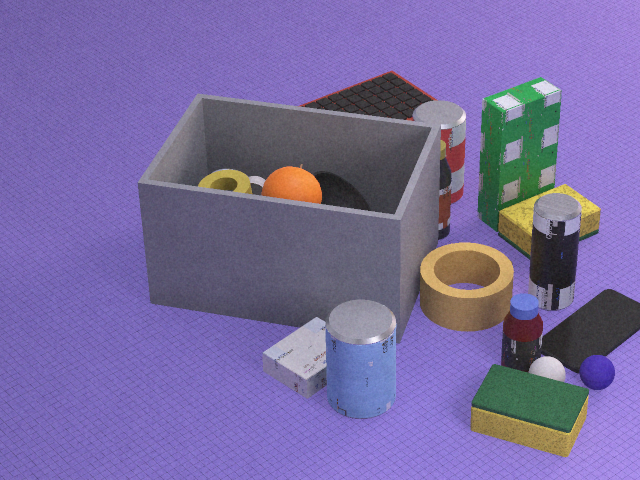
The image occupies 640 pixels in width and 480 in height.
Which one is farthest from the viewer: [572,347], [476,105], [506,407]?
[476,105]

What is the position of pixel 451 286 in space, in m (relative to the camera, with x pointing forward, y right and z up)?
(1.888, 0.155, -0.055)

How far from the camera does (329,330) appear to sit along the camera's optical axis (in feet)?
5.433

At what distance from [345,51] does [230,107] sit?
0.476m

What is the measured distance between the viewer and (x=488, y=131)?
6.278 feet

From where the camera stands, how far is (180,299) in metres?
1.858

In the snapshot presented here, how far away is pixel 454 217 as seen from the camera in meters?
2.003

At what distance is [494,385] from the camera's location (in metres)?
1.681

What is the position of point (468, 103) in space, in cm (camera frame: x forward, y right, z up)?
(222.7, 20.7, 19.0)

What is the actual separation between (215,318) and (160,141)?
0.399 m

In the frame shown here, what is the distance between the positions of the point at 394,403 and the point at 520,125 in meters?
0.393

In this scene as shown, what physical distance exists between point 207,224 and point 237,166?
7.86 inches

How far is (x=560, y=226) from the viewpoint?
177.1 centimetres

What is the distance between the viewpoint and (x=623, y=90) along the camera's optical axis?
2.246 meters

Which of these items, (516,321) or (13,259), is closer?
(516,321)

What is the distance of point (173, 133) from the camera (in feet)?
6.096

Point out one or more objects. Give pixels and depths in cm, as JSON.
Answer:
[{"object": "sponge", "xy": [529, 410], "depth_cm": 164.8}, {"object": "bottle", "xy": [522, 333], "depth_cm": 171.0}]

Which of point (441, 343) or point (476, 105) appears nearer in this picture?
point (441, 343)
